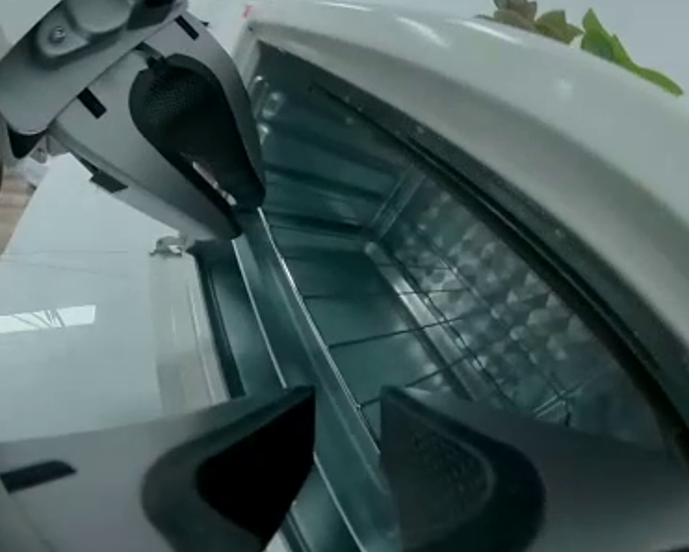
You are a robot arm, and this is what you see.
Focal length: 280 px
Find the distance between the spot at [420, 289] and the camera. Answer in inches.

13.8 inches

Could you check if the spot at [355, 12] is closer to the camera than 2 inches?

No

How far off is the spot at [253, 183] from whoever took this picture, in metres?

0.151 metres

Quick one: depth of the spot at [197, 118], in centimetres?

12.7 centimetres

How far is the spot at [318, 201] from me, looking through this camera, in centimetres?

30.8 centimetres

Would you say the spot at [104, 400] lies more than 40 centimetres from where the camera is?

No

